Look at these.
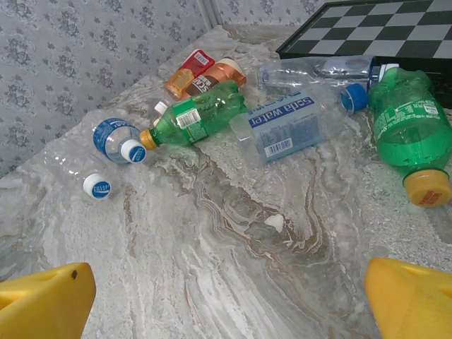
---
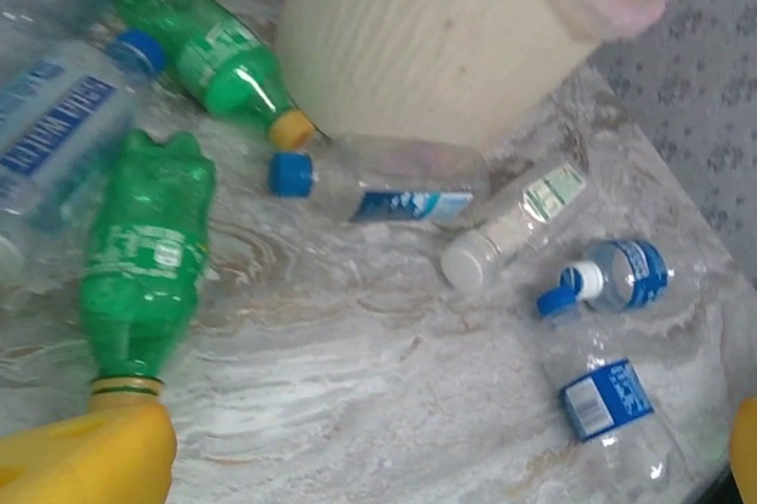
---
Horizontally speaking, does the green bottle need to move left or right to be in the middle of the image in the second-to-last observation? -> left
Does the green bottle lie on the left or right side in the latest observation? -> left
